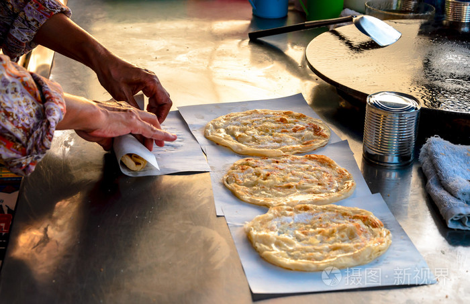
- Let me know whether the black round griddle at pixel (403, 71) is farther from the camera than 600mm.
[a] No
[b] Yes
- b
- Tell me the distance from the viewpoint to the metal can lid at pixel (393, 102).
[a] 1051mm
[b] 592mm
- a
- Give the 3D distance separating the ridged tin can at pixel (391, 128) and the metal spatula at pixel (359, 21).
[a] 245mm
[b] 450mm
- b
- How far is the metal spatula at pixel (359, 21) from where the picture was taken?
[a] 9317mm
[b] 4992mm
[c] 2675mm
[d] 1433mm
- d
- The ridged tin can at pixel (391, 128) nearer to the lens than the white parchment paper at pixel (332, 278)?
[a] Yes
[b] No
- b
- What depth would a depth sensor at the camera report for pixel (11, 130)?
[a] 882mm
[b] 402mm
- a
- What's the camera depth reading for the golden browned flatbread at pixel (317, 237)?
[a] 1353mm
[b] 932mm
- b
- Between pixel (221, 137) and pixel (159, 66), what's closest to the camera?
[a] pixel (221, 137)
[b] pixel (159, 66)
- a
